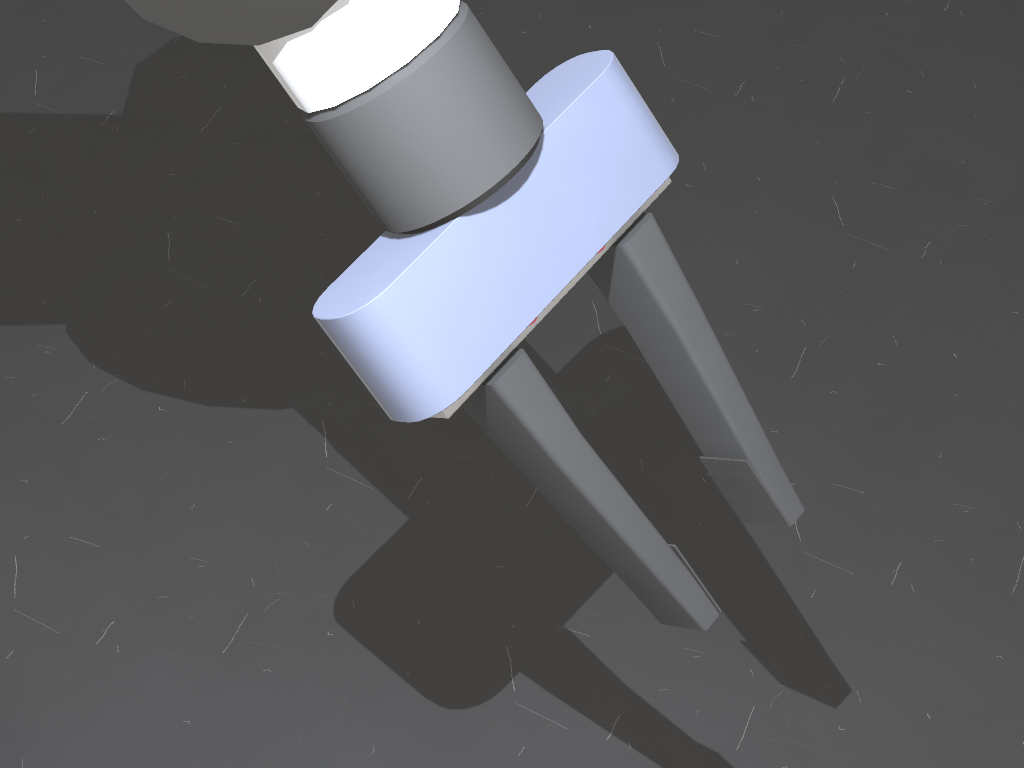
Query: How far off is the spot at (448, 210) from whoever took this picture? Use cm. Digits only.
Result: 62.2
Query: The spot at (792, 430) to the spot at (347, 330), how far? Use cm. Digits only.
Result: 42.7
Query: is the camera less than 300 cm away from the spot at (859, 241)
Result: Yes
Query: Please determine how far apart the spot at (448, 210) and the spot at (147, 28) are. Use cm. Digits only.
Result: 62.4
